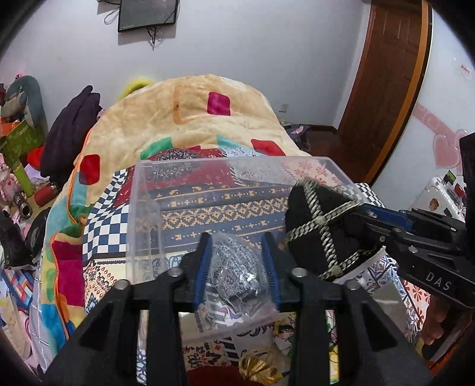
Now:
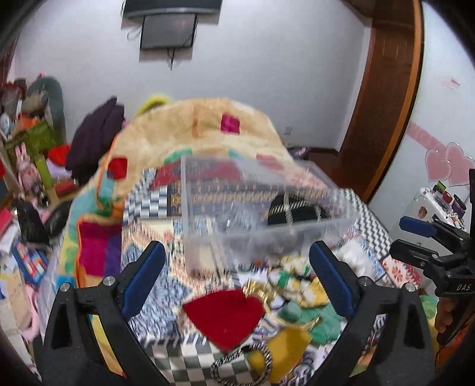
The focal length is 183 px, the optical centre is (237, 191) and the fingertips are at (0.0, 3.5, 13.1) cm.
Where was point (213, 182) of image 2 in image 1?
[193, 192]
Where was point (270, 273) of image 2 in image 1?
[276, 337]
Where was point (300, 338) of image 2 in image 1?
out of view
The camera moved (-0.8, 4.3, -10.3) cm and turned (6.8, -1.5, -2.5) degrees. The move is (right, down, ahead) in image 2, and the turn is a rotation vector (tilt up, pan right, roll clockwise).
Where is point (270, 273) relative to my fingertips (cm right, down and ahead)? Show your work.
Same point in image 1: (276, 337)
Lens distortion: too large to triangulate
Depth by eye ≈ 21.0 cm
Right of the camera ≈ 4.0 cm
Down from the camera ≈ 10.2 cm
From the fingertips = (right, down, depth) - fingertips = (4.0, 10.2, 21.0) - (0.0, 3.5, 13.1) = (4.0, 6.7, 7.9) cm
Would the fingertips close on that exact spot? no
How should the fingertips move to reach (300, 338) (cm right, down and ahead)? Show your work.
Same point in image 1: out of view, so can't triangulate
Depth by eye ≈ 12.4 cm
Right of the camera ≈ 6.0 cm
Down from the camera ≈ 14.0 cm
From the fingertips = (right, down, depth) - fingertips = (6.0, 14.0, 12.4) - (0.0, 3.5, 13.1) = (6.0, 10.5, -0.7) cm
Would the fingertips close on that exact spot? no
